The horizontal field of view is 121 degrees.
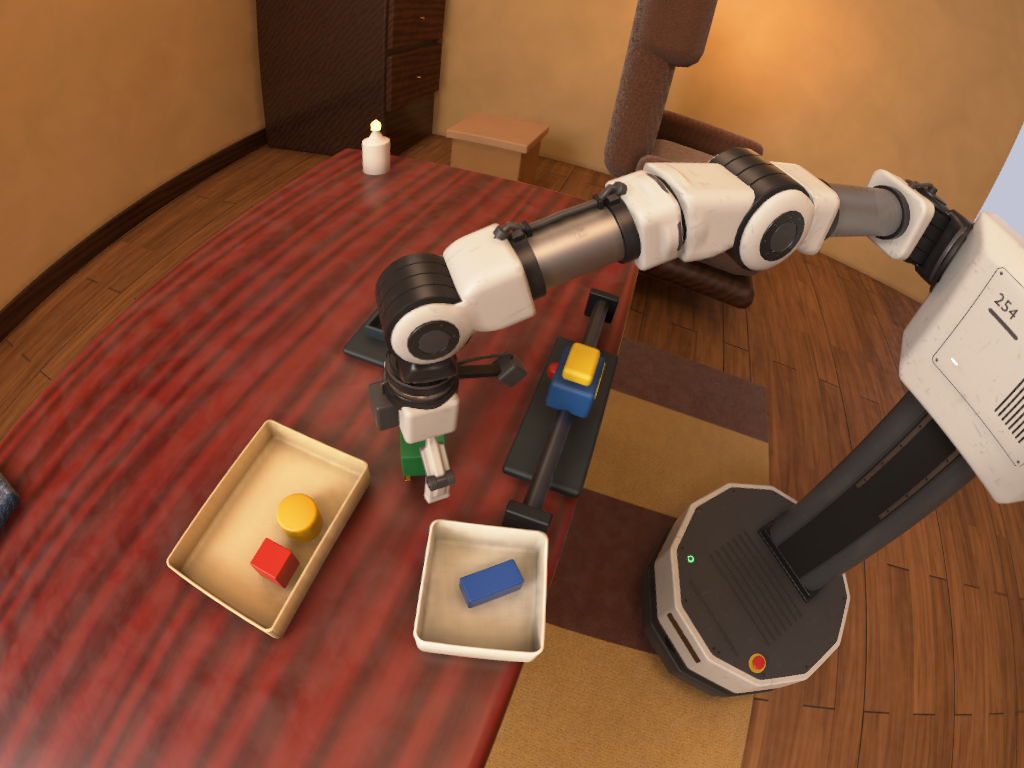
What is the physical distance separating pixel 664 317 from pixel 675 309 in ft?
0.335

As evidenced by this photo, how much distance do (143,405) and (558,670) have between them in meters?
1.069

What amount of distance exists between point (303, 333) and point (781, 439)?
171.3 centimetres

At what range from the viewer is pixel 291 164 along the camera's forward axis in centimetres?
277.6

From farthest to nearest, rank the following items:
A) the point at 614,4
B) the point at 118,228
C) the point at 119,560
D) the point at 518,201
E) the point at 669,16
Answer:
the point at 614,4 → the point at 118,228 → the point at 669,16 → the point at 518,201 → the point at 119,560

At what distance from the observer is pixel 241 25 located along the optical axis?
223.7 centimetres

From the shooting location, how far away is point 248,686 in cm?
36.5

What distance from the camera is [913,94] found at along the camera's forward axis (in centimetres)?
187.5

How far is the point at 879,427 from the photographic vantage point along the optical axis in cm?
75.8

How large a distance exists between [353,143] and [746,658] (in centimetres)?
327.4

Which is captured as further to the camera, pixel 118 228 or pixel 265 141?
pixel 265 141

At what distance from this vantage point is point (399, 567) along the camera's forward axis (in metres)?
0.482

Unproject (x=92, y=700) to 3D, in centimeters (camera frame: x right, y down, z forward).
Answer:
(-45.1, 34.0, 29.8)

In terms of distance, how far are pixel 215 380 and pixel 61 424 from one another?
0.932 feet

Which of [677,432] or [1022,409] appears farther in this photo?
[677,432]

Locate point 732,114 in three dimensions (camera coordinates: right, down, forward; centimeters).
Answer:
(138.9, -169.8, 250.7)

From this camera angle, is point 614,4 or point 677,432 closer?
point 677,432

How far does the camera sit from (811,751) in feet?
2.974

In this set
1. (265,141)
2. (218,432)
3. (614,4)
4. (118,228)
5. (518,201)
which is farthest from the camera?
(265,141)

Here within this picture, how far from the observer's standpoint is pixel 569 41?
8.276 ft

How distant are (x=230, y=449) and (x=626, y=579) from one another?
108.1cm

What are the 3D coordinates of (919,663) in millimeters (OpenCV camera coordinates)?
(1424, 976, 1060)

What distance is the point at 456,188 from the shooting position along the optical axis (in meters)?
1.063
